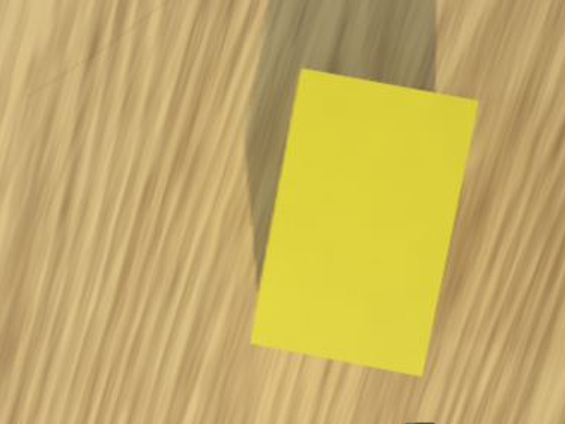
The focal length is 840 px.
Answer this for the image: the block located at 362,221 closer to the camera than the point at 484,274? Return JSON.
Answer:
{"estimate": true}
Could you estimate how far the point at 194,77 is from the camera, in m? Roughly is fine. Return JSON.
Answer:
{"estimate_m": 0.26}
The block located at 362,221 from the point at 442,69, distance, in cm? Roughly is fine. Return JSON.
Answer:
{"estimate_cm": 8}
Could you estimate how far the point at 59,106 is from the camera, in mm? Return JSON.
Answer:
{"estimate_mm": 265}
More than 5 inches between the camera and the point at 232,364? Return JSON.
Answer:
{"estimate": true}
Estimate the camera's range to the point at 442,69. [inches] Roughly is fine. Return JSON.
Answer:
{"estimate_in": 10}
